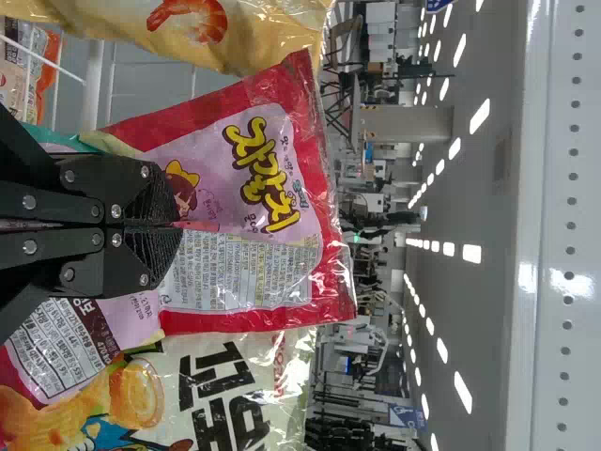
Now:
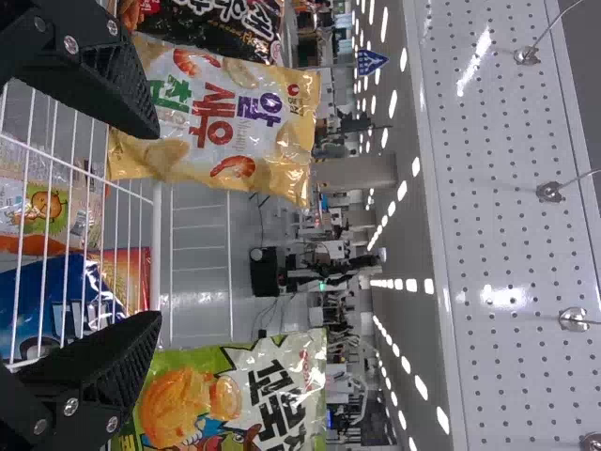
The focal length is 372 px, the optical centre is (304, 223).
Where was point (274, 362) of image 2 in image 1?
[228, 346]
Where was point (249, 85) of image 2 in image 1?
out of view
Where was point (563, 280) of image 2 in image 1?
out of view
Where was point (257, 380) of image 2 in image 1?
[195, 371]
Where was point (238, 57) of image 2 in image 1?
out of view
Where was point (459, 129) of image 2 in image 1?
out of view
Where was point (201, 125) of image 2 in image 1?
out of view
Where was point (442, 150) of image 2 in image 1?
[571, 20]
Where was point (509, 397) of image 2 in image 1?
out of view
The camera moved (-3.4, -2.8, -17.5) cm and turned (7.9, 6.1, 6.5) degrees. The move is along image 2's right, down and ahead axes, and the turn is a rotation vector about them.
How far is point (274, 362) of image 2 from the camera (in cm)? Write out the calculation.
Match in image 1: (228, 346)
Lens distortion: small
With the camera's turn undone = (228, 346) rotated by (-7.9, -6.1, -6.5) degrees = (199, 421)
Disparity in x = 199 - 274 = -75 px
Pixels from centre = 199 - 304 = -105 px
Depth = (focal length * move right - pixels from centre * move ahead) / disparity = (372 * (-3.4) - (-105) * (-17.5)) / (-75) = (-1264.8 - 1837.5) / (-75) = -3102.3 / (-75) = 41.4 cm
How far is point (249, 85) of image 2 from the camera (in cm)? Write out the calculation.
Match in image 1: out of view, so can't triangulate
Depth ≈ 44.2 cm
